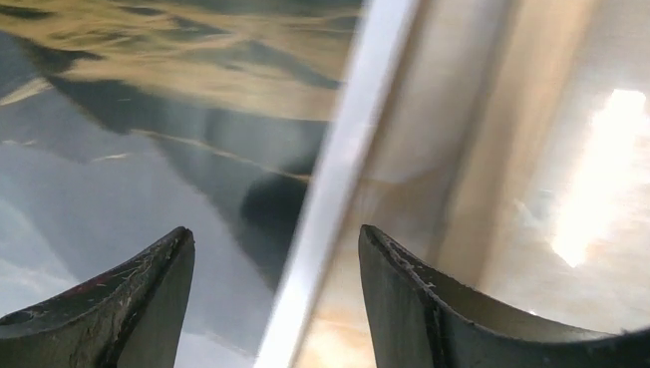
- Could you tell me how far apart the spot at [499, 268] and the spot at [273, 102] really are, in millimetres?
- My estimate is 92mm.
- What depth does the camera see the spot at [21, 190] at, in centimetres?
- Depth: 20.5cm.
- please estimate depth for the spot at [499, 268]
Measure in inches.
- It's roughly 5.6in from the lens.
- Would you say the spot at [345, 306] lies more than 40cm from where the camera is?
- No
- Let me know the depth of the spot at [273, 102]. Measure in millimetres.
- The spot at [273, 102] sits about 148mm away.
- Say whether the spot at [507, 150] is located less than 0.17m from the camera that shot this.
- Yes
